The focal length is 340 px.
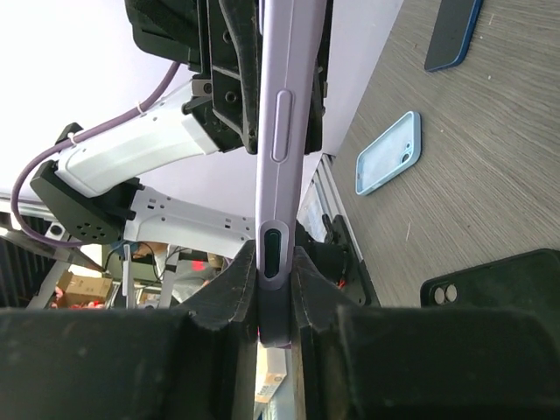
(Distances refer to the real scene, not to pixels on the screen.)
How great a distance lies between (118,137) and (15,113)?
1.615 feet

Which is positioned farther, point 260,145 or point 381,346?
point 260,145

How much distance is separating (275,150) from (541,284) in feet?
0.846

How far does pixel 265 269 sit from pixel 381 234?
403 mm

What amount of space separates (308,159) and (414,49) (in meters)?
0.360

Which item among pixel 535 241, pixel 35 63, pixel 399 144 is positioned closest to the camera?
pixel 535 241

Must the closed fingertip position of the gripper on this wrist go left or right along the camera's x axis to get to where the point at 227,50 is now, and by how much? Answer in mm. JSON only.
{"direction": "left", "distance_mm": 25}

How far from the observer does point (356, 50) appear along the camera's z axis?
652mm

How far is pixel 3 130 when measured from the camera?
2.206ft

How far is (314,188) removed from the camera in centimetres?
81.3

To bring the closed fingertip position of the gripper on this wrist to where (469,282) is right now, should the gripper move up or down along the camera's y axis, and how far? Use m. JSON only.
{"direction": "down", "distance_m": 0.049}

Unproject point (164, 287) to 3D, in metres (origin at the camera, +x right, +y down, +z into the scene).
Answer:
(-0.300, 0.201, 0.882)

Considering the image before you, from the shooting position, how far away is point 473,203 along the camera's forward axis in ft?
1.080

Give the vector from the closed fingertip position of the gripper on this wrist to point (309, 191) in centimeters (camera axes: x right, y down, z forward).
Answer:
(7.2, -6.3, 70.0)

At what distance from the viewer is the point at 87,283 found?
378.9cm

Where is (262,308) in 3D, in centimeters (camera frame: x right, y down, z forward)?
(-0.6, 3.1, 10.8)

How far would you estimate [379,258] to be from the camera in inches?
18.78

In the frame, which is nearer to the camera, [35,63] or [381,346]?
[381,346]

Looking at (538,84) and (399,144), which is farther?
(399,144)

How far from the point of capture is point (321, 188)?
2.512ft

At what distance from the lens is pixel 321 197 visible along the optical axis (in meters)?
0.755

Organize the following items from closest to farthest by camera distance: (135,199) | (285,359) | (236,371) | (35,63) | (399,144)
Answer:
(236,371) → (135,199) → (399,144) → (35,63) → (285,359)

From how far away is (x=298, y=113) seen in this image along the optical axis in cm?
8.5

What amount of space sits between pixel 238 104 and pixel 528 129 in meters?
0.254

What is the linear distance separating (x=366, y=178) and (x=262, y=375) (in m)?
0.481

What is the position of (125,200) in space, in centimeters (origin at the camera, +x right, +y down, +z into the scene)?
(-19.6, -1.1, 42.9)

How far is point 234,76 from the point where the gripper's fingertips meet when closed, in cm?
9.5
